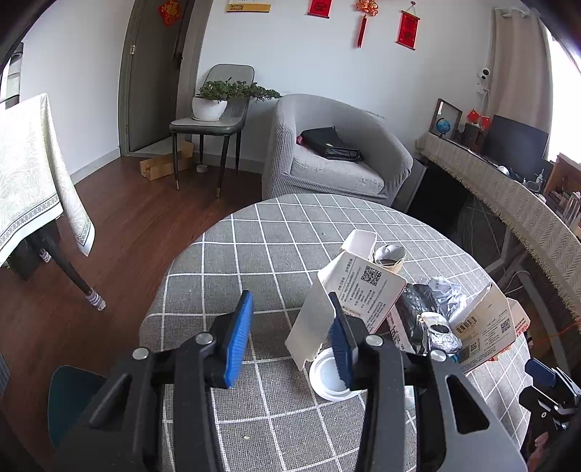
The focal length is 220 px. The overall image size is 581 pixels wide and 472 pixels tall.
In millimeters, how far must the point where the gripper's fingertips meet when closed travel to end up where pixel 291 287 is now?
66

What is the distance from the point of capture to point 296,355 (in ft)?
0.451

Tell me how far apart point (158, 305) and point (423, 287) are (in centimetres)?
22.5

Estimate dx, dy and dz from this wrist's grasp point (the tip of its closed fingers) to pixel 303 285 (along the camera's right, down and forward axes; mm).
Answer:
(14, 6, 69)

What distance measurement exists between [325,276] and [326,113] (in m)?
1.418

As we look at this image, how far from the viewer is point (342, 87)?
3.994 feet

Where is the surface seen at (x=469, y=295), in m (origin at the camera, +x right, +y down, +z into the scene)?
(0.254, 0.076, 0.230)

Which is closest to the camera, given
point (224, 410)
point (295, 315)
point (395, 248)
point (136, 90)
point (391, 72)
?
point (224, 410)

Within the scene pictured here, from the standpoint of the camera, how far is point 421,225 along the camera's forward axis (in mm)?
357

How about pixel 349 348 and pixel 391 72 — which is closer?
pixel 349 348

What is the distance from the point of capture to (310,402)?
0.118 metres

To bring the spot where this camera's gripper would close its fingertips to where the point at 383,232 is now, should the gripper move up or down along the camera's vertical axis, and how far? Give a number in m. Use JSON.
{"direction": "up", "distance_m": 0.047}

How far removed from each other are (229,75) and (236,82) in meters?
0.128

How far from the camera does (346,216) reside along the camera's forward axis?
318mm

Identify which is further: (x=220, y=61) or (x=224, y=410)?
(x=220, y=61)

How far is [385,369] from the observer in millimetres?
57

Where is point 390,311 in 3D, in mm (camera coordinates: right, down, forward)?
(78, 54, 152)

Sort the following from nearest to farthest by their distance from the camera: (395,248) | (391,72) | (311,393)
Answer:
(311,393) → (395,248) → (391,72)

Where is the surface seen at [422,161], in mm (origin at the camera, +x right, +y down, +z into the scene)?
(960, -566, 1319)

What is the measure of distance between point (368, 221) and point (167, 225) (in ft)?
3.290

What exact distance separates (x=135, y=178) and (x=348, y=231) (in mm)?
1669

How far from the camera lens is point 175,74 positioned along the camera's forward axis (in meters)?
1.807

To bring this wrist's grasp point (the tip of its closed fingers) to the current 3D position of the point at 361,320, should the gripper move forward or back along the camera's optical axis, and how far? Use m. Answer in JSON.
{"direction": "back", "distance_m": 0.042}

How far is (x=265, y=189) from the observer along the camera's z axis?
107.7 centimetres

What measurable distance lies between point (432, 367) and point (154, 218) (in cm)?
125.1

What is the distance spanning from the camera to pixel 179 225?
1.026 metres

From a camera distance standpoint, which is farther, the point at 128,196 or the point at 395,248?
the point at 128,196
